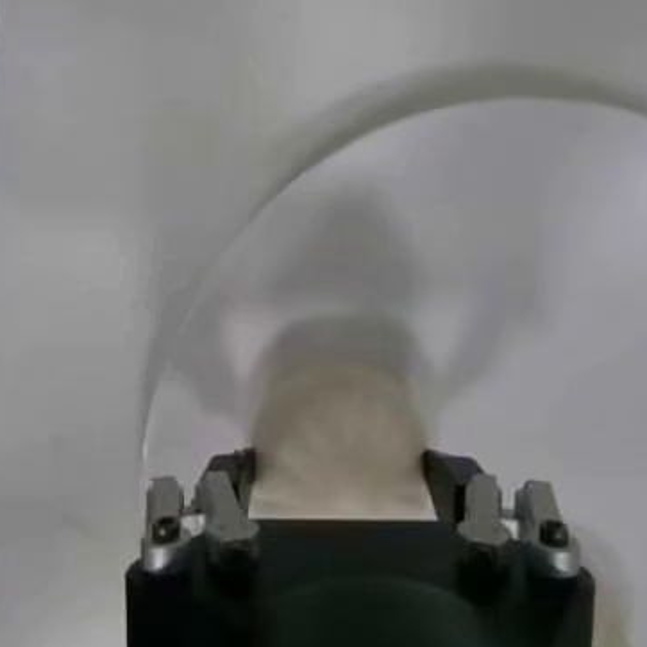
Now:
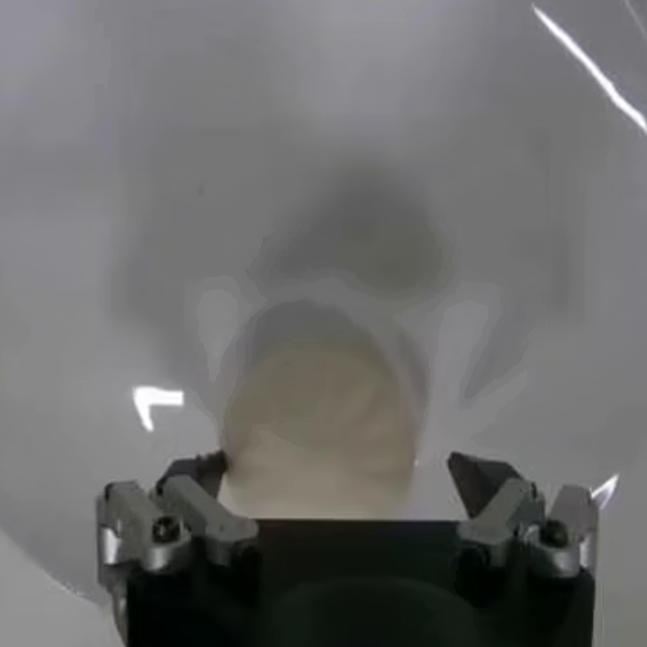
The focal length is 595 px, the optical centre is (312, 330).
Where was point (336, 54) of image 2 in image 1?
[533, 286]
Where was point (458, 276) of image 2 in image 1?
out of view
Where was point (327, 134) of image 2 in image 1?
[525, 358]
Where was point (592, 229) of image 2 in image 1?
out of view
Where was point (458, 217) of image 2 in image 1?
out of view
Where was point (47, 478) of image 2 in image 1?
out of view
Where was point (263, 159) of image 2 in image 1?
[466, 384]
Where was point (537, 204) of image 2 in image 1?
out of view
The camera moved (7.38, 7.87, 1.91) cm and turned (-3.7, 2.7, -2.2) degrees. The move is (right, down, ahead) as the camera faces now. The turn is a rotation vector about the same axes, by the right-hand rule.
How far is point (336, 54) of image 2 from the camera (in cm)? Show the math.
In image 1: (533, 286)
Lens distortion: small
Corrected for the turn = (533, 286) rotated by (3.7, -2.7, 2.2) degrees = (505, 256)
Parallax in y = 256 − 54 = 202 px
Pixels from centre = 256 − 330 = -74 px
Depth = (focal length × move down − pixels from centre × move ahead) ÷ parallax = (595 × 7.87 − (-74) × 1.91) ÷ 202 = (4682.65 − (-141.34)) ÷ 202 = 4823.99 ÷ 202 = 23.9 cm
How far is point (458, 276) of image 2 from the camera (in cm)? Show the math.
In image 1: out of view, so can't triangulate
Estimated depth ≈ 25.4 cm
